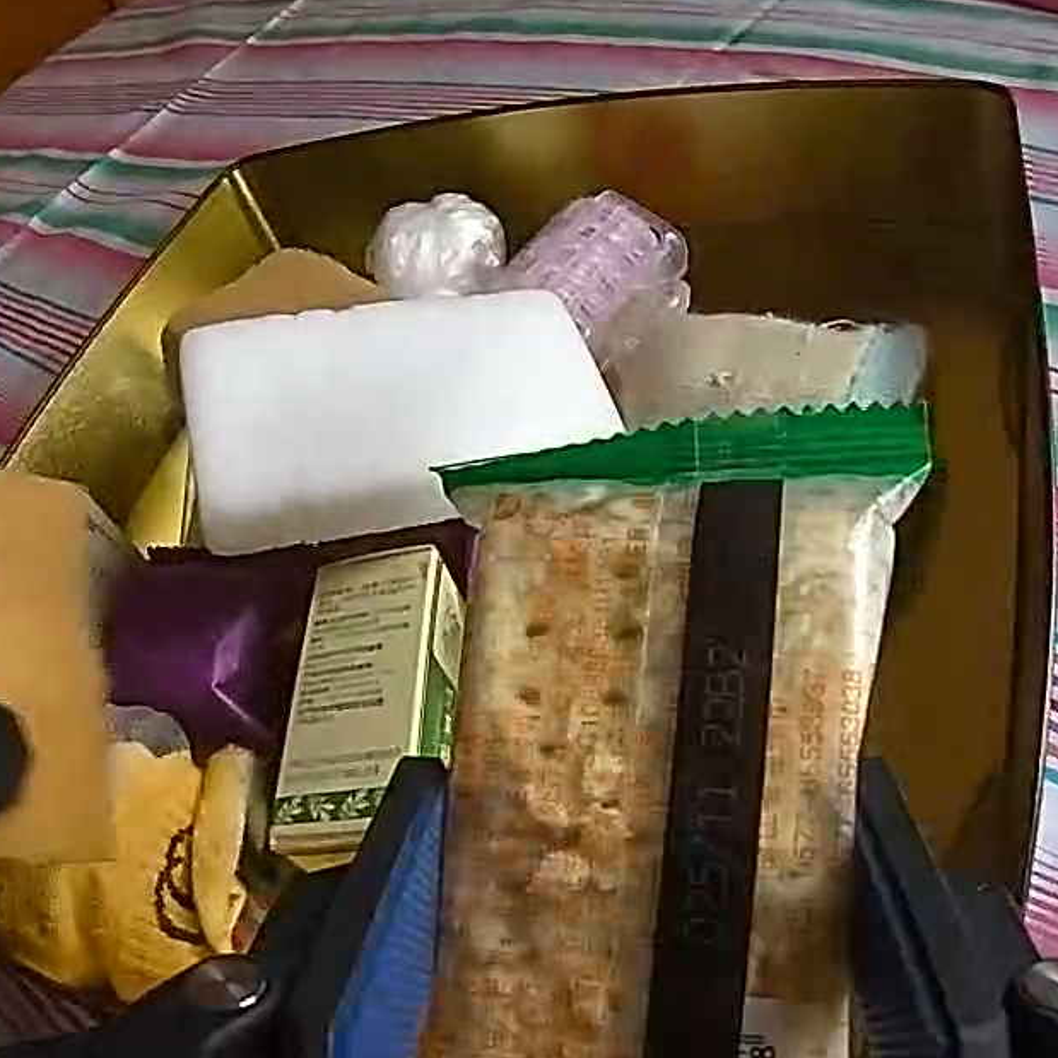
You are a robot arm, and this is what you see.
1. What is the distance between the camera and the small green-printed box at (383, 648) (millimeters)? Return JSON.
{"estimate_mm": 209}
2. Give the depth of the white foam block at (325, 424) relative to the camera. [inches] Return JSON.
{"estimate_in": 8.6}
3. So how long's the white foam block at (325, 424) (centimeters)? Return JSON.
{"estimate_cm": 9.0}
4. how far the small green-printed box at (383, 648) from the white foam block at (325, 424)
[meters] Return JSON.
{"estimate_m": 0.050}
